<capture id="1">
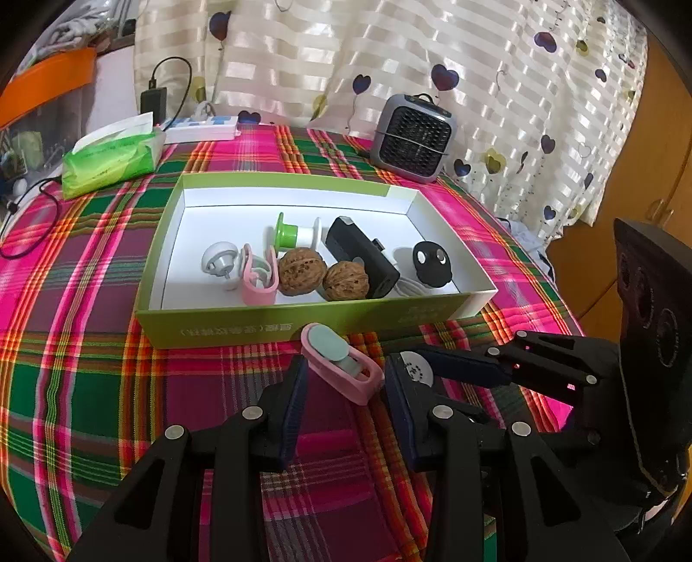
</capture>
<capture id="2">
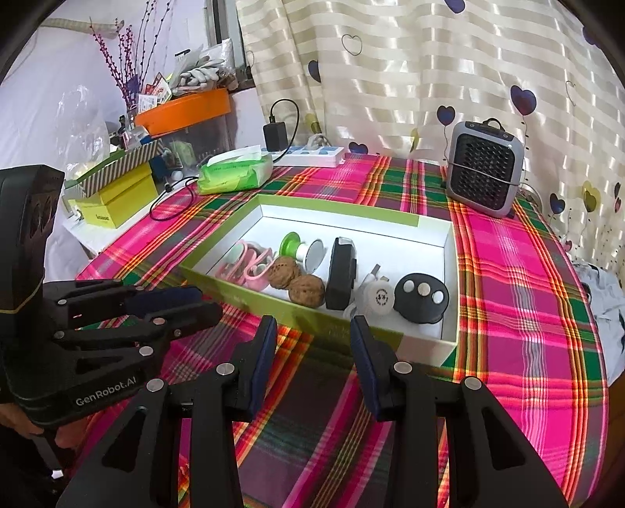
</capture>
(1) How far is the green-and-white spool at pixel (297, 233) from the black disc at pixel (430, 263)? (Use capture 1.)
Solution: 4.4 inches.
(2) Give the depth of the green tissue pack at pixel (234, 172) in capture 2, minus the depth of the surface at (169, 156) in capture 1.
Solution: 5.4 inches.
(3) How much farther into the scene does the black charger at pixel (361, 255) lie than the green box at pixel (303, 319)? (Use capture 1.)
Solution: 2.1 inches.
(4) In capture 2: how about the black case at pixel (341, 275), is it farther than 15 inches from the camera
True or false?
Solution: False.
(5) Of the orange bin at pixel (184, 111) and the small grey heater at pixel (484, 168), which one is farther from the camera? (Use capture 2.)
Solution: The orange bin.
